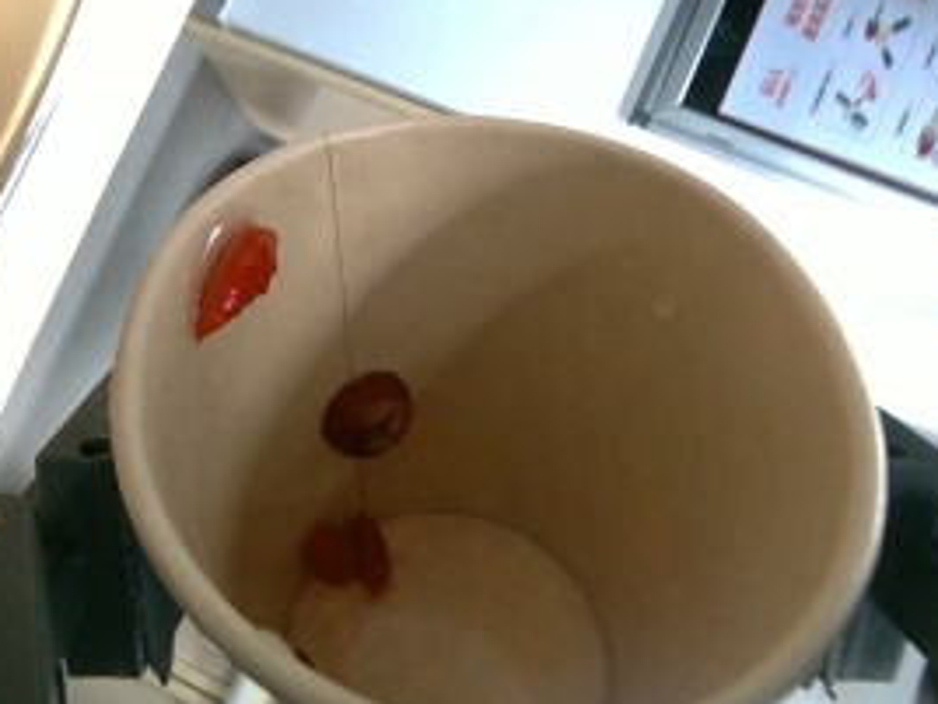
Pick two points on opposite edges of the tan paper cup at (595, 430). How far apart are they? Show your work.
Physical span ≈ 6.9 cm
Edge pixels: (110, 430), (876, 430)
Span in pixels = 876 − 110 = 766 px
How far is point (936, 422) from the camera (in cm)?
156.8
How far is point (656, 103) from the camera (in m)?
1.393
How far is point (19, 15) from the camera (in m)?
0.146
